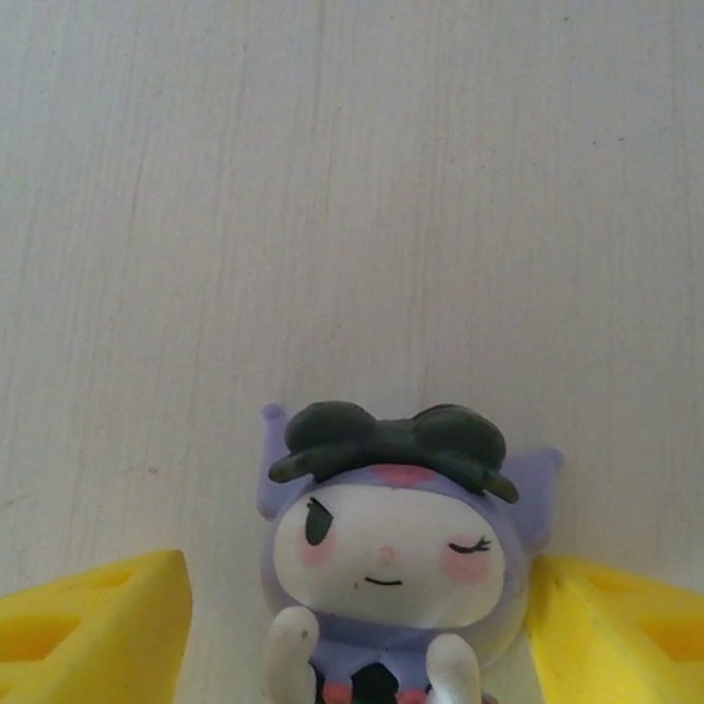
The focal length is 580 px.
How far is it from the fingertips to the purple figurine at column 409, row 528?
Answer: I'd put it at 32mm.
